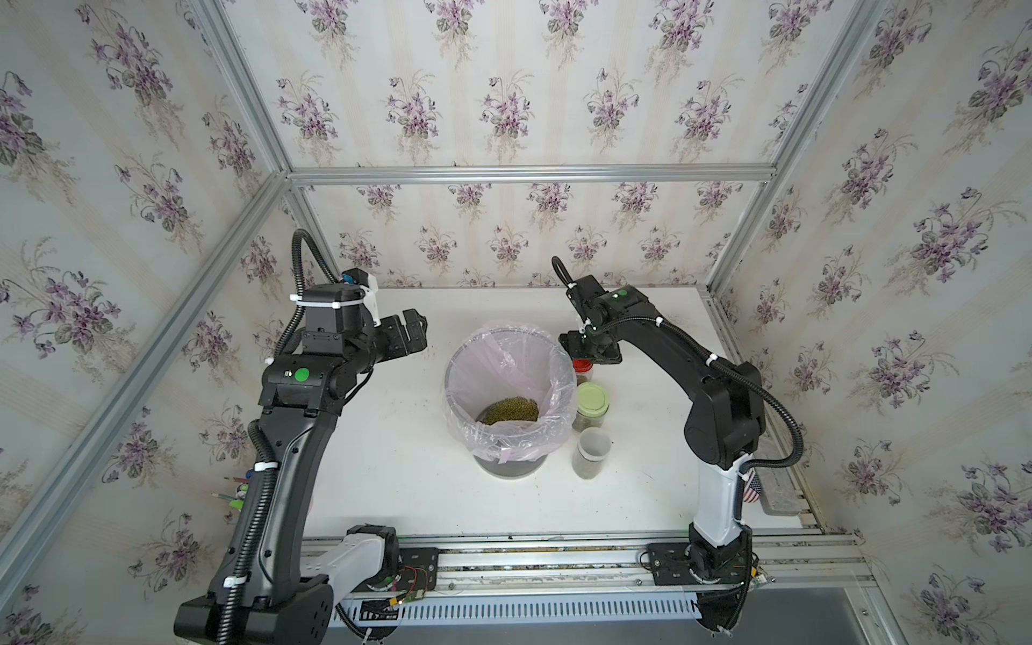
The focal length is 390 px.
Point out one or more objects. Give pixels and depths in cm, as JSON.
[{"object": "aluminium mounting rail", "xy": [498, 564], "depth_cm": 76.3}, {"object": "mesh bin with pink bag", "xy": [509, 397], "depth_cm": 95.2}]
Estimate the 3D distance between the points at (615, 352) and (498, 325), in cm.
25.2
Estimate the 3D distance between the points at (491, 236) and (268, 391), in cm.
81.4
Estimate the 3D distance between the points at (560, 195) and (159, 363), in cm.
89.5
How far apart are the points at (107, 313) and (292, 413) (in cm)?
39.0
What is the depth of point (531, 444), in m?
0.622
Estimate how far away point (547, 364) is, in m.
0.746
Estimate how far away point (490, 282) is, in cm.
126.1
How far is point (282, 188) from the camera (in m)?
0.912
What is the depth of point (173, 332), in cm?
62.2
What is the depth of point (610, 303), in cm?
65.4
